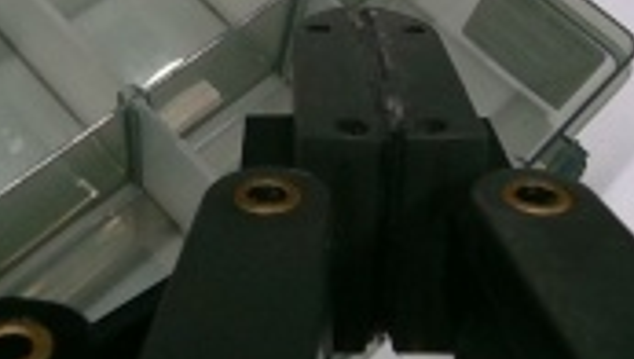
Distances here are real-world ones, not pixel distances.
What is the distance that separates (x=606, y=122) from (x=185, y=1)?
4.83 inches

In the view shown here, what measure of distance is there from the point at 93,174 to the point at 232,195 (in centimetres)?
10.4

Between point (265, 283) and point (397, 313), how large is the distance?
2.8cm

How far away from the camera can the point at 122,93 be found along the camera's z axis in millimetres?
156

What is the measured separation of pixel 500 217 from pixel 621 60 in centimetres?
12.6

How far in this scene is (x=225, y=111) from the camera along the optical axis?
20.4 cm

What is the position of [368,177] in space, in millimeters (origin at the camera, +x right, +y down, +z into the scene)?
(5, 0, 84)

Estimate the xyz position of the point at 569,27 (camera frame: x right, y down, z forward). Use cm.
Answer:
(6.2, -3.8, 19.4)

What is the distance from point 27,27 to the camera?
17.9 cm

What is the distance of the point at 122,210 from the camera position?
0.621ft

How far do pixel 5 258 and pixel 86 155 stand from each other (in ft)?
0.10

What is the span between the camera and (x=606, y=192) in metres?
0.21

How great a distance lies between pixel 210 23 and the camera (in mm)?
214

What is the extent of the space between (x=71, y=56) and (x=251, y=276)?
11.7 centimetres

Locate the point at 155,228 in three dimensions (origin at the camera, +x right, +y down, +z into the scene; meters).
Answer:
(-0.038, 0.011, 0.189)

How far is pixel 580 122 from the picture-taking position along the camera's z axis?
0.18m

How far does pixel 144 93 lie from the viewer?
0.515 ft

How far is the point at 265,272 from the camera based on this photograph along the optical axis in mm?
66
